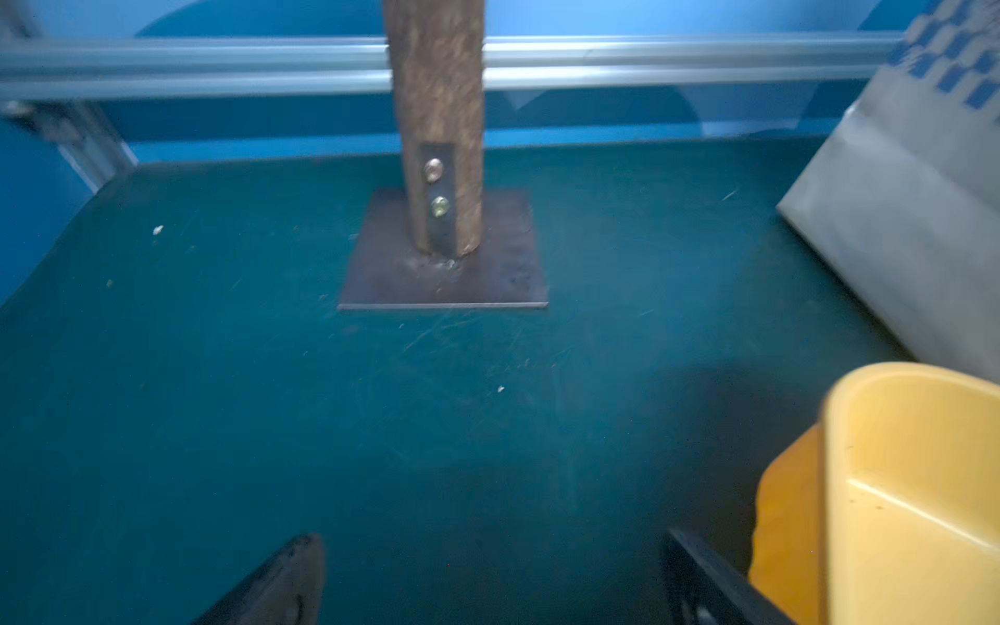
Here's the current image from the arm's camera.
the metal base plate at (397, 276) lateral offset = left: 6.8 cm
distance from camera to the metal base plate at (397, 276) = 24.3 cm
